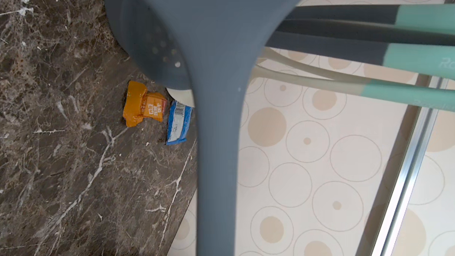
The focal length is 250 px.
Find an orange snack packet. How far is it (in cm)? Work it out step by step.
Location: (145, 103)
Endpoints: (125, 103), (164, 110)
Size in the image = √((164 − 125)² + (110 − 103)²) = 40 px
Physical size ≈ 6.5 cm
Depth = focal length × physical size / size in the image = 250 × 6.5 / 40 = 40.6 cm
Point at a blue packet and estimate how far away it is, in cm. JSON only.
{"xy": [179, 113], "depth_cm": 47.0}
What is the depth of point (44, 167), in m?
0.309
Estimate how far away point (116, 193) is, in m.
0.422
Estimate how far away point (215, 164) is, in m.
0.072
